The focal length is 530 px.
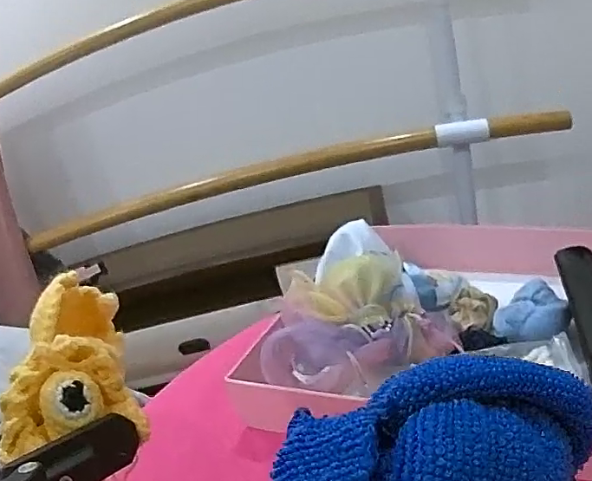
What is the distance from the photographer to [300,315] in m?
0.37

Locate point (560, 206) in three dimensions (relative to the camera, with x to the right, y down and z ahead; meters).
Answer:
(0.877, -0.136, 1.652)

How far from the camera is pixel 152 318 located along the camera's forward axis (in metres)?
1.53

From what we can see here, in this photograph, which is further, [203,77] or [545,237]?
[203,77]

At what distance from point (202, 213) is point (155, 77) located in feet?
1.54

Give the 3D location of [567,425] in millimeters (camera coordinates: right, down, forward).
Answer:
(51, 35, 88)

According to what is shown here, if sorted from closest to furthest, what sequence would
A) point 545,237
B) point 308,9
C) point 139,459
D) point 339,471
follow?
point 339,471 → point 139,459 → point 545,237 → point 308,9

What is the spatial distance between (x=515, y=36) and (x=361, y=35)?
45.9cm

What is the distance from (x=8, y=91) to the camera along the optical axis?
1334 mm

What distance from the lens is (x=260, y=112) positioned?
1603mm

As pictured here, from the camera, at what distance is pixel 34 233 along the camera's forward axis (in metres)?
1.81

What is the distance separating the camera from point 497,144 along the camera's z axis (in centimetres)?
158.8

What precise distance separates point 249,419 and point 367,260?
0.14 meters

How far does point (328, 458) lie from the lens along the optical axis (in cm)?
8.9

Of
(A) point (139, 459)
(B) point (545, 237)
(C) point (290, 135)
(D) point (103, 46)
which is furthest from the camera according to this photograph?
(C) point (290, 135)

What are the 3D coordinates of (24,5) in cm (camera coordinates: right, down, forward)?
(-93.2, -79.2, 149.0)

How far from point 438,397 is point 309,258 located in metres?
1.35

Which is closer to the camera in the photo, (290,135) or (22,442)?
(22,442)

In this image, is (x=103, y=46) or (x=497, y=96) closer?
(x=103, y=46)

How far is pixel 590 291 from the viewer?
0.32m

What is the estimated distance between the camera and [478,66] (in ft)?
4.91

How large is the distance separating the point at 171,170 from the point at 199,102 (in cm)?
23.7

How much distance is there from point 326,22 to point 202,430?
1335mm
